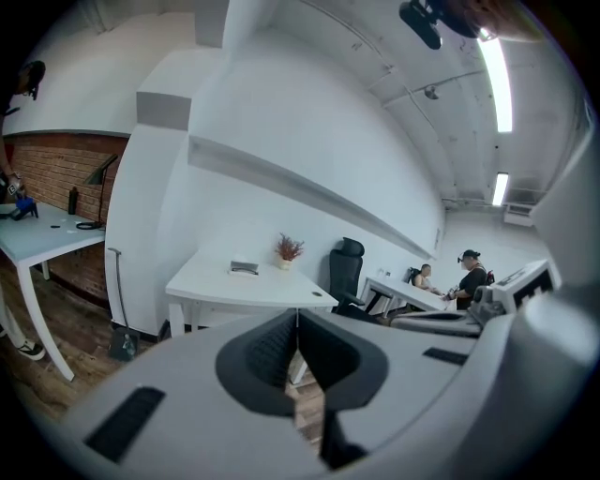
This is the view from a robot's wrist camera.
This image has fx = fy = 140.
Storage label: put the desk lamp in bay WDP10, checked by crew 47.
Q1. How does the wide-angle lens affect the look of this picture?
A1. The lens bends straight lines into curves and leaves the corners dark.

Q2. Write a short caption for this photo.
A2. Fisheye view of a white-walled office with desks

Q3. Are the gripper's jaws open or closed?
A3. Partly open, with a gap between them

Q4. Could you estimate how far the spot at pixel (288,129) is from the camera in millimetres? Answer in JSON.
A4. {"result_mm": 885}

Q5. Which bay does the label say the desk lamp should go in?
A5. The desk lamp should go in bay WDP10.

